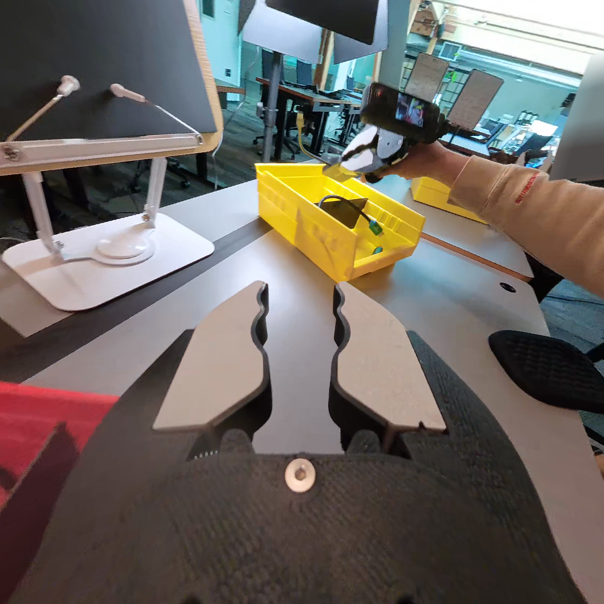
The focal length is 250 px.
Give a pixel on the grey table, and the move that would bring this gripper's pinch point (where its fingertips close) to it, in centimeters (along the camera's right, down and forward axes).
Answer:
(425,310), offset (21.7, 2.4, 30.1)

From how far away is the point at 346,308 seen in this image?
4.13 inches

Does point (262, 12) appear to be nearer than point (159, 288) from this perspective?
No

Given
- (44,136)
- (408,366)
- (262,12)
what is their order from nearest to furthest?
(408,366), (44,136), (262,12)

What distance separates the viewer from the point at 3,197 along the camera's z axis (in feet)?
4.959

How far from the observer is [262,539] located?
42 millimetres

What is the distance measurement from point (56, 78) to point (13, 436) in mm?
289

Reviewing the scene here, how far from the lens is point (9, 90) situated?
0.201 metres

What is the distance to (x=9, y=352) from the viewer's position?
0.246m

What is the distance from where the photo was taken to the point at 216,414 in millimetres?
65

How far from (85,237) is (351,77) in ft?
20.332

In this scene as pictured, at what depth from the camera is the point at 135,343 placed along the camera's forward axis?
282 mm

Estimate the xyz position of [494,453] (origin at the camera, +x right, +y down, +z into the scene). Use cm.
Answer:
(4.4, 3.4, 5.8)

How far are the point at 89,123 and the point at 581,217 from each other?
58.5 centimetres

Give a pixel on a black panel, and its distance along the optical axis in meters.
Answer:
(343, 209), 0.530 meters

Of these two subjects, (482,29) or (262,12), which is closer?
(262,12)

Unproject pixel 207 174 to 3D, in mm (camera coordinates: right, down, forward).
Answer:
(-928, -1253, 2489)

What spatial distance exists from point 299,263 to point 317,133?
164.90 inches

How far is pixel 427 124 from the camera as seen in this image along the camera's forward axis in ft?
1.134
